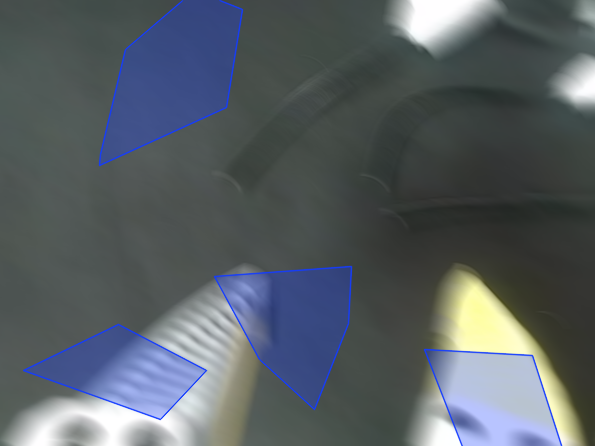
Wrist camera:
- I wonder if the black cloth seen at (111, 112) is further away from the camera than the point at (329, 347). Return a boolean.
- true
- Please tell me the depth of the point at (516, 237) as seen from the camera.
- 221 mm
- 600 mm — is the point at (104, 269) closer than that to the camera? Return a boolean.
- true
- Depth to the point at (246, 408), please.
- 216 mm
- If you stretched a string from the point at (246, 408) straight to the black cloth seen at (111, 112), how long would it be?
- 184 mm
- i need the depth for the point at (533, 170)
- 228 mm
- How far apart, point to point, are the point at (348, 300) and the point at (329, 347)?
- 26 mm
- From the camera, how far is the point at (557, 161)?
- 228 mm
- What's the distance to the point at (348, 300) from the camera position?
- 222 mm
